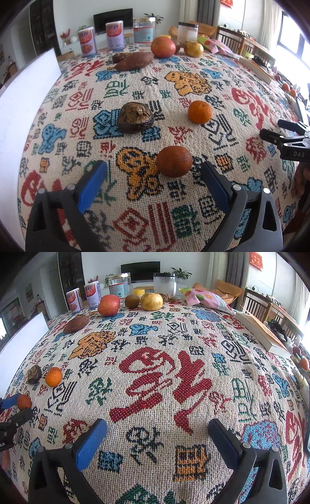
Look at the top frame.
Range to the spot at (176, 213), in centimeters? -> approx. 8.7 centimeters
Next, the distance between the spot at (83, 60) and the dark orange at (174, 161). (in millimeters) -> approx. 445 millimeters
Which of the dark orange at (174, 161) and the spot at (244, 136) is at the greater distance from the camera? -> the spot at (244, 136)
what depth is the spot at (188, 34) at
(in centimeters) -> approx. 36.6 centimeters
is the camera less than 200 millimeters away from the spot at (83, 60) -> nope
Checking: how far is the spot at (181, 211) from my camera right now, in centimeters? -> approx. 8.8 centimeters
